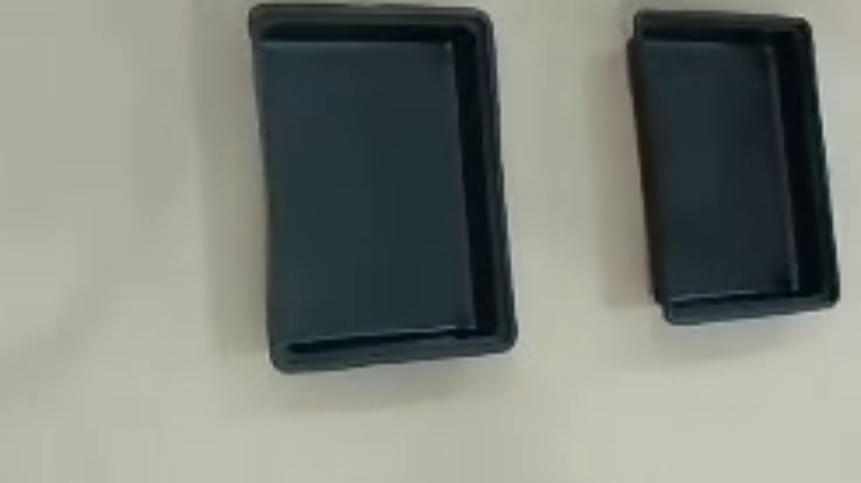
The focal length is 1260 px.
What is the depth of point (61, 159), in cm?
60.4
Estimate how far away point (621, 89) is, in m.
0.750
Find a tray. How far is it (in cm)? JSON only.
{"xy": [376, 96], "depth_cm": 67.9}
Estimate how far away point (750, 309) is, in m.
0.757
